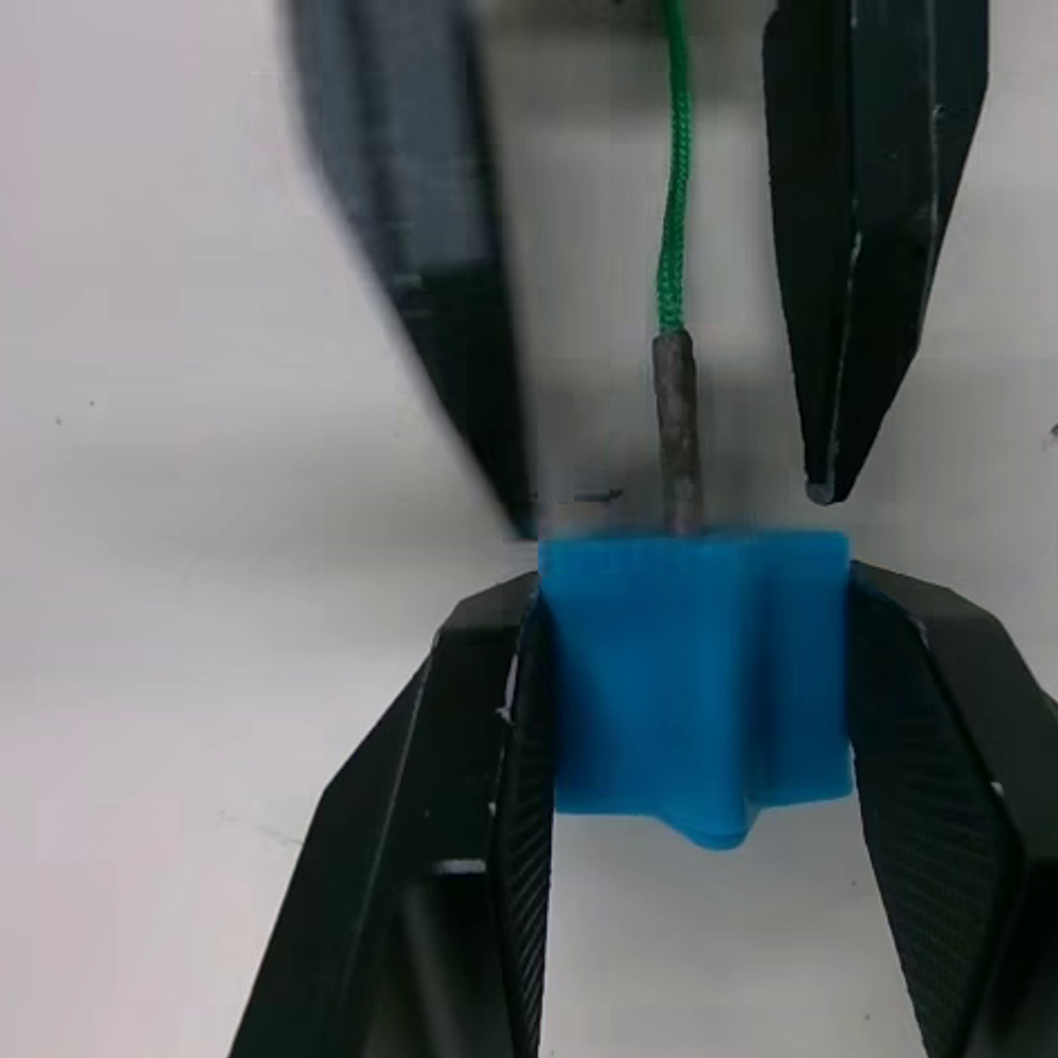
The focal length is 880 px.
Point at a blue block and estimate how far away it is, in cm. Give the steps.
Position in the image: (689, 675)
Edge pixels: (694, 537), (697, 844)
Apparent size = √((697 - 694)² + (844 - 537)²) = 307 px
Physical size ≈ 2.9 cm
Distance from the camera = focal length · physical size / apparent size = 880 · 2.9 / 307 = 8.3 cm
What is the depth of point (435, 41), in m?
0.07
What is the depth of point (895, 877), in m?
0.08
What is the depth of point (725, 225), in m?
0.10
